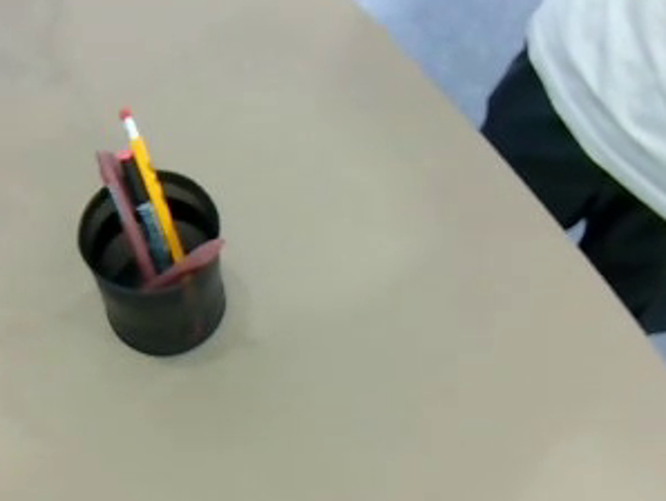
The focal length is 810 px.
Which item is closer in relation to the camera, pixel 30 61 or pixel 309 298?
pixel 309 298

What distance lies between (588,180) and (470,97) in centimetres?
108.5

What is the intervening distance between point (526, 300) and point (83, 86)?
0.381 metres

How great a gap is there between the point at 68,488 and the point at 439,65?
163.0 cm

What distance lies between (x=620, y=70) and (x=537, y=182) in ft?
0.690

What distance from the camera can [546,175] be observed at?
875 mm

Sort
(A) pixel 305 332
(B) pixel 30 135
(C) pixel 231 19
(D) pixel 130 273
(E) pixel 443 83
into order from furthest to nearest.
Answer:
(E) pixel 443 83 > (C) pixel 231 19 > (B) pixel 30 135 > (A) pixel 305 332 > (D) pixel 130 273

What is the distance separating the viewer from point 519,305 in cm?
56.3

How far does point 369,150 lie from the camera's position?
2.021ft

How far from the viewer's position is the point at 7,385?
50.2cm

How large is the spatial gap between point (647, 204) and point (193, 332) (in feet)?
1.606

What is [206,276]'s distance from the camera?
18.33 inches

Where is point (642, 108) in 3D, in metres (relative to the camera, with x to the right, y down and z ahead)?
(0.283, -0.131, 0.698)

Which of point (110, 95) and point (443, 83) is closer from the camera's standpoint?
point (110, 95)

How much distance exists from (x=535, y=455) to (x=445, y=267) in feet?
0.476

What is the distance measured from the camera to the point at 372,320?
0.548 meters

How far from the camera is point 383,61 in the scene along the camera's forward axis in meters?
0.660

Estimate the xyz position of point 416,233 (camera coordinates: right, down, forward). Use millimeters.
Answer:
(61, -13, 584)

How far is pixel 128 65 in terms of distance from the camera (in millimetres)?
641

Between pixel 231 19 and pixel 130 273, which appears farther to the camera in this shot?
pixel 231 19

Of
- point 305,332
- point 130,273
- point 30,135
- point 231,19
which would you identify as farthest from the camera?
point 231,19

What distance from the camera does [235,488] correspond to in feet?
1.591

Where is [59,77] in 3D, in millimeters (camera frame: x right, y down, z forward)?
(-220, -146, 631)
